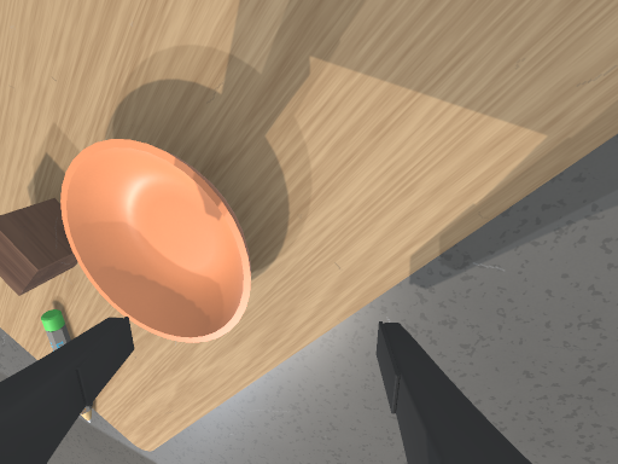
Of pixel column 476, row 114 and the bowl located at column 156, row 239, which has the smaller depth? Tell me briefly.
Answer:
Pixel column 476, row 114 is nearer the lens.
Would the block located at column 34, row 245 be farther from the viewpoint than pixel column 430, row 108? Reply YES or NO.
Answer:
YES
Pixel column 202, row 122 is how far from the camera, in centimeters? Tell me briefly.
Answer:
I'd say 13.0 cm.
